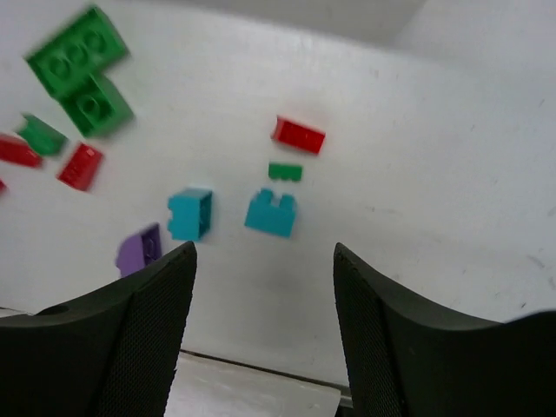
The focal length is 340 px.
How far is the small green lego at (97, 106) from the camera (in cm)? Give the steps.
Actual size ≈ 3.7 cm
Edges: (74, 123), (117, 92)
Size in the image = √((117 - 74)² + (123 - 92)²) = 53 px
Distance = focal length × actual size / size in the image = 340 × 3.7 / 53 = 23.7 cm
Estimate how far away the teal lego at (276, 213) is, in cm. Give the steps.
Actual size ≈ 3.1 cm
Edges: (250, 206), (295, 218)
Size in the image = √((295 - 250)² + (218 - 206)²) = 47 px
Distance = focal length × actual size / size in the image = 340 × 3.1 / 47 = 22.4 cm
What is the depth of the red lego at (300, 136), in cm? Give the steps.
Actual size ≈ 3.3 cm
Edges: (276, 128), (321, 144)
Size in the image = √((321 - 276)² + (144 - 128)²) = 48 px
Distance = focal length × actual size / size in the image = 340 × 3.3 / 48 = 23.4 cm
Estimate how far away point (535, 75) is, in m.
0.22
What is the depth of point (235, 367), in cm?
29.0
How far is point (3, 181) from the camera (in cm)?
26.8
